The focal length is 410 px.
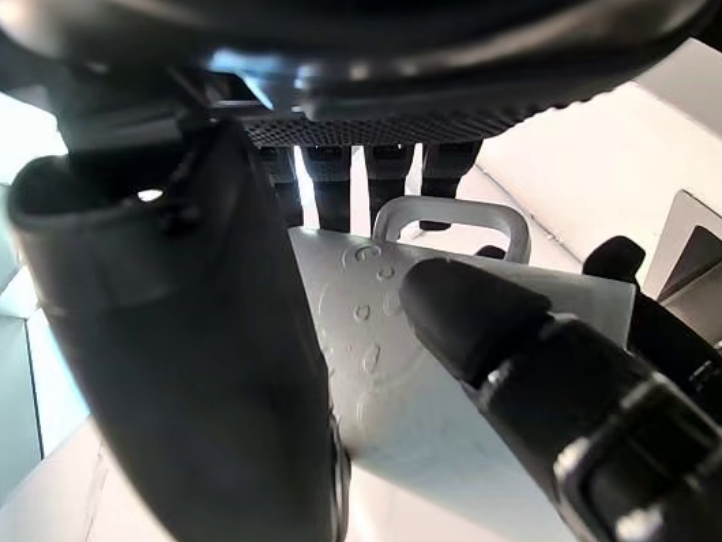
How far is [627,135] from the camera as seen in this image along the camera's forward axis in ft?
1.152

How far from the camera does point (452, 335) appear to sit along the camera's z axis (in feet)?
0.209

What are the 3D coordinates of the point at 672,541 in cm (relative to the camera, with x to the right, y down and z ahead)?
(3.7, 3.2, 4.9)

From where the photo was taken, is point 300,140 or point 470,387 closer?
point 470,387

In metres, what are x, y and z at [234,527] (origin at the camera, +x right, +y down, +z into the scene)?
(-0.020, 0.040, 0.064)

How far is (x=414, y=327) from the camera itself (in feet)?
0.247

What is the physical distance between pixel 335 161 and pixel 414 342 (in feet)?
0.207

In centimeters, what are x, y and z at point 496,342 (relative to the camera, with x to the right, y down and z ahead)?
(1.9, 1.0, 5.9)

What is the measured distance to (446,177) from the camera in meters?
0.134

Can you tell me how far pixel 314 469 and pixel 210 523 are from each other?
0.017 metres

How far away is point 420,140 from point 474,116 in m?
0.023

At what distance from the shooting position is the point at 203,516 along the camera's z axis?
0.061 metres

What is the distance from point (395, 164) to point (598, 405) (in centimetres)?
9.3

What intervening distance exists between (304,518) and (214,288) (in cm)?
4.5

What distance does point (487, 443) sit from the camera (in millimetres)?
81

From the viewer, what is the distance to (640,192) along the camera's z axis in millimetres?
415

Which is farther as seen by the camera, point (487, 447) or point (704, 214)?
point (704, 214)

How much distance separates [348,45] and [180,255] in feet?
0.100

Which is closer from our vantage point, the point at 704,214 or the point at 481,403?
the point at 481,403

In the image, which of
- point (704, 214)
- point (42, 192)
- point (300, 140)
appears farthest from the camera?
point (704, 214)

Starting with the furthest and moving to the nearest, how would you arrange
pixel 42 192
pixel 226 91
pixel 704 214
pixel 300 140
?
pixel 704 214 > pixel 300 140 > pixel 226 91 > pixel 42 192

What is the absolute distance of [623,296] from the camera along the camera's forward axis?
9.6cm

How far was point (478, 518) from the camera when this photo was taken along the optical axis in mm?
82
